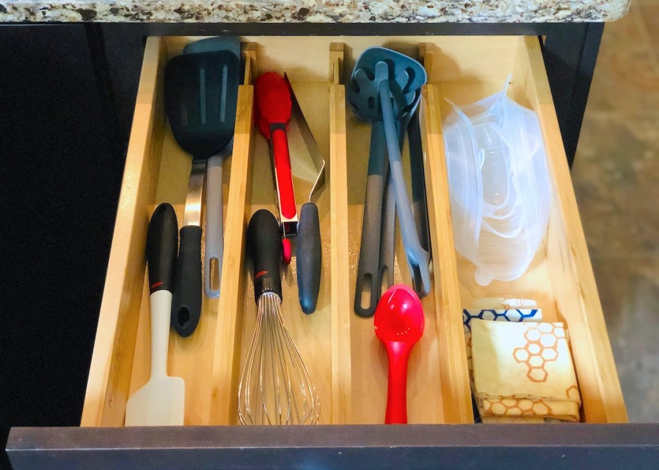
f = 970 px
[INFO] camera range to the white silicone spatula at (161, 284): 0.925 metres
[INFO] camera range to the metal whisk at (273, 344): 0.914 metres
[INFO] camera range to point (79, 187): 1.079 metres
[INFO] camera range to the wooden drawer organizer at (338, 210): 0.929 metres
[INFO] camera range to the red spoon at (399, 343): 0.897 metres
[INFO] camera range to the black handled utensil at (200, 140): 1.033 metres
